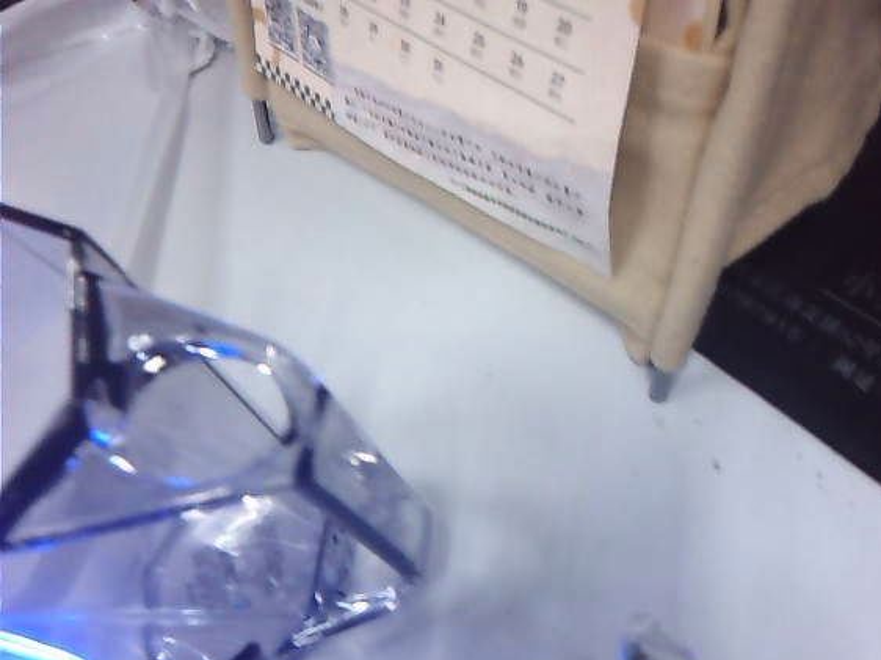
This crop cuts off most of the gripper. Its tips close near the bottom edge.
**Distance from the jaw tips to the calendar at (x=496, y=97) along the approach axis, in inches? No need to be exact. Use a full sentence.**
In the pointing direction, the distance still to close between the jaws and the calendar at (x=496, y=97) is 5 in.

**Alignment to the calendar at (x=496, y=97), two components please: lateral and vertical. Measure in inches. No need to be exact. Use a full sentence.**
Centering the claw on the calendar at (x=496, y=97) means moving it 0 in right and 2 in up.

